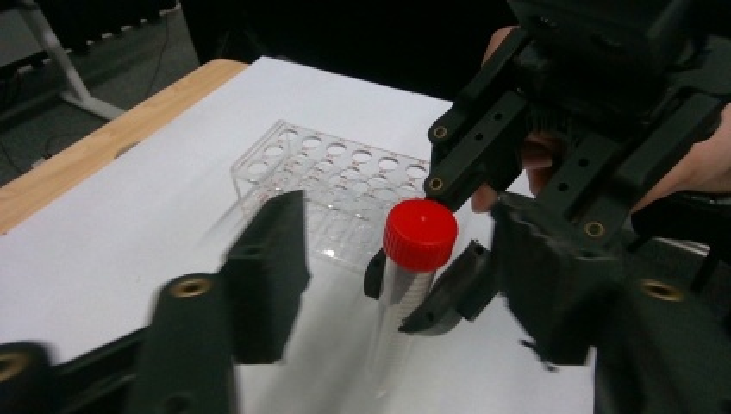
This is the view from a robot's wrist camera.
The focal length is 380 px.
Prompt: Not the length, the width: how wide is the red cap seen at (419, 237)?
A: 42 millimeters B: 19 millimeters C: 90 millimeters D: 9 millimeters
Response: B: 19 millimeters

